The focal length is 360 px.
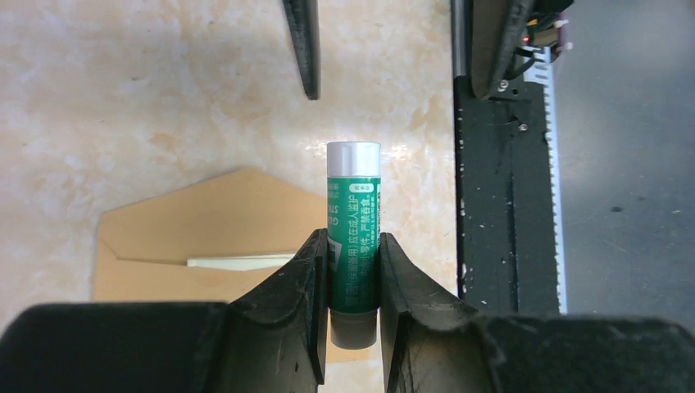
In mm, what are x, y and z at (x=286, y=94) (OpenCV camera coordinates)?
(-62, -95, 330)

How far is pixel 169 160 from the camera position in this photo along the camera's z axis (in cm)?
29.4

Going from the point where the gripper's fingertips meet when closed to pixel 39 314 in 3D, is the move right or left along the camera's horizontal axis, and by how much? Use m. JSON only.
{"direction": "left", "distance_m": 0.030}

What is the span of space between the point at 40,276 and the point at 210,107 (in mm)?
180

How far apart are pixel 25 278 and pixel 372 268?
282mm

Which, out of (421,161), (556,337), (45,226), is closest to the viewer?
(556,337)

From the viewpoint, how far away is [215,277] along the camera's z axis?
28.9cm

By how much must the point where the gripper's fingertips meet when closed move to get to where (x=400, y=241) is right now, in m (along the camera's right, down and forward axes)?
(0.045, 0.024, 0.194)

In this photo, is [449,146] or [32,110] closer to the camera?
[32,110]

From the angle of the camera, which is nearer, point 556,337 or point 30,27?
point 556,337

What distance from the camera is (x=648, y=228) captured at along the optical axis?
43.2cm

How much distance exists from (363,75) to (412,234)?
16.6 centimetres

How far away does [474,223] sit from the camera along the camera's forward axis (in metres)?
0.37

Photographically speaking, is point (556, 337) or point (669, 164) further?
point (669, 164)

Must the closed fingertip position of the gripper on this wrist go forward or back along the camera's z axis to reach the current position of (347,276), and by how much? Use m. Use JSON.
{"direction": "back", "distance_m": 0.027}

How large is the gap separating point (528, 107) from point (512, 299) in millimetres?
215

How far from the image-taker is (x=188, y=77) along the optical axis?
0.31 m

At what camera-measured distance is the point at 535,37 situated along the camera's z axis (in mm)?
420

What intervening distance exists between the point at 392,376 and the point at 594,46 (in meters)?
0.52

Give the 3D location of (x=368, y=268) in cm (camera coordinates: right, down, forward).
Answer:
(0.5, 2.5, 12.3)

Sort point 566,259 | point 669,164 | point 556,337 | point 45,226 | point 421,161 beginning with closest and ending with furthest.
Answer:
point 556,337 < point 45,226 < point 421,161 < point 566,259 < point 669,164

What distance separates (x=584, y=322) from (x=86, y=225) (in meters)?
0.33

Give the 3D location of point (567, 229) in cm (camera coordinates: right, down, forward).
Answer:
(24.2, 3.7, 39.6)

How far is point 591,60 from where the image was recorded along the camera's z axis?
0.44 m

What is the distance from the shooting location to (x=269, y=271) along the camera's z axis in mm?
302

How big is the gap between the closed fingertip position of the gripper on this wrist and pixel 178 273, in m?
0.20

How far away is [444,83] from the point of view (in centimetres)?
38.1
